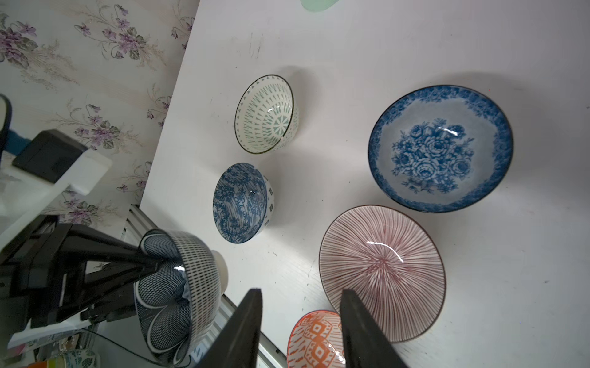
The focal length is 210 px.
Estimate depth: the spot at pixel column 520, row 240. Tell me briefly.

Roughly 0.199m.

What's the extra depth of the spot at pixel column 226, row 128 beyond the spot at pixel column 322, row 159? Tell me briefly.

The spot at pixel column 226, row 128 is farther by 0.128m.

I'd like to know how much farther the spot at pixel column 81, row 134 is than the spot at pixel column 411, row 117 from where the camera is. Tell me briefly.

Just about 0.268m.

